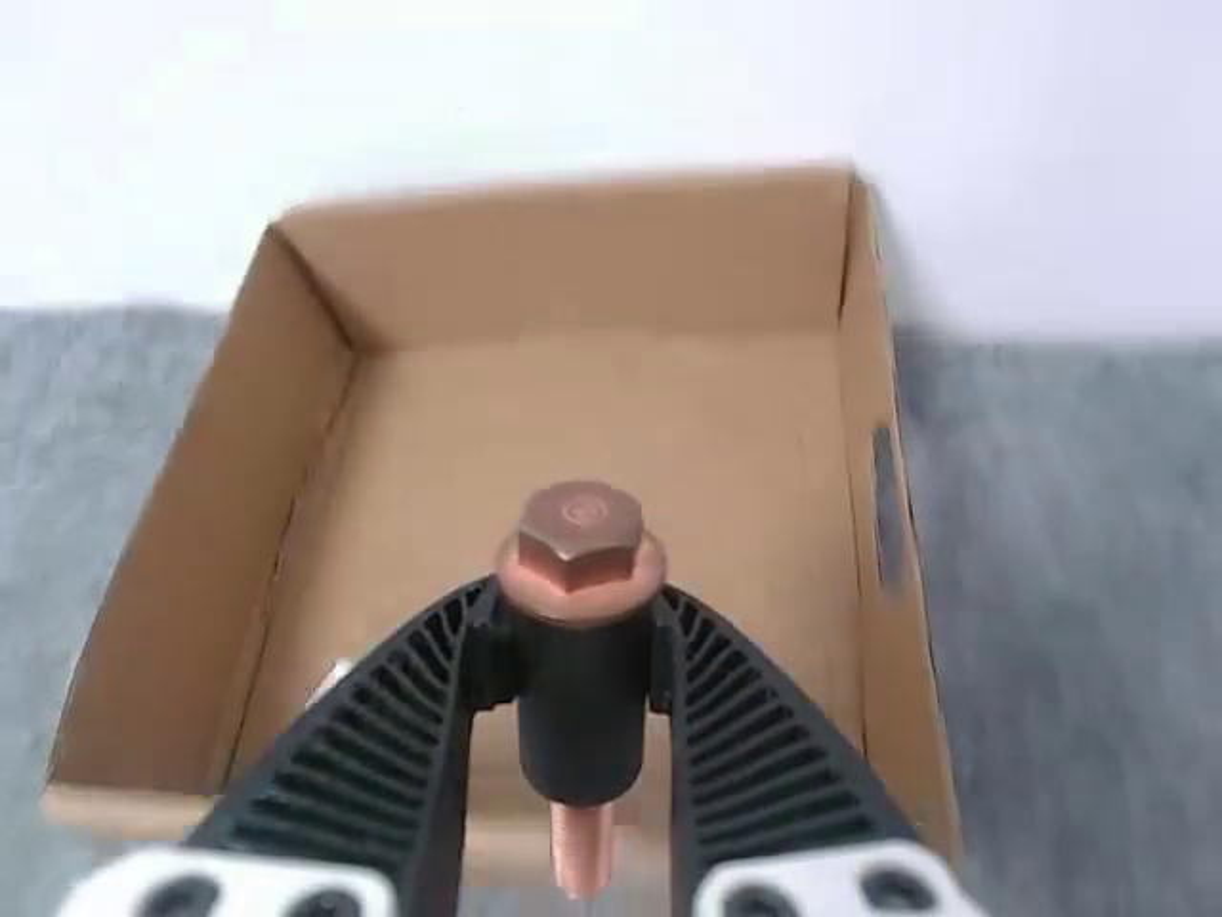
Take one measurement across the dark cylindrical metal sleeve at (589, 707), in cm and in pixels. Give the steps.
Real size ~ 1.9 cm
Edges: (517, 709), (643, 707)
Apparent size = sqrt((643 - 517)**2 + (709 - 707)**2) = 126 px
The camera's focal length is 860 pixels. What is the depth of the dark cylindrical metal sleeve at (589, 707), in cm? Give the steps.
Distance from the camera = focal length * real size / apparent size = 860 * 1.9 / 126 = 13.0 cm
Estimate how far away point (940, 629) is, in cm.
25.7
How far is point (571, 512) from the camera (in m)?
0.12
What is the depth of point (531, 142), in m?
0.28
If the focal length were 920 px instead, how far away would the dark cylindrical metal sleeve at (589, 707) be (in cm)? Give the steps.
Distance from the camera = focal length * real size / apparent size = 920 * 1.9 / 126 = 13.9 cm
